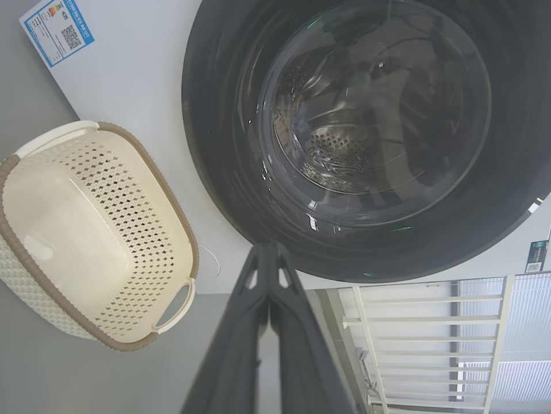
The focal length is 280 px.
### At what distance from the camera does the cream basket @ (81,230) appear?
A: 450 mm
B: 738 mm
A

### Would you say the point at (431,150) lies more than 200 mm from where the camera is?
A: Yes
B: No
A

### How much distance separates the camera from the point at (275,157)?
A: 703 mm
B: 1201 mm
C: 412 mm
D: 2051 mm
C

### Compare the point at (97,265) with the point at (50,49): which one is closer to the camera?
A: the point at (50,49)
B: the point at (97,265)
A

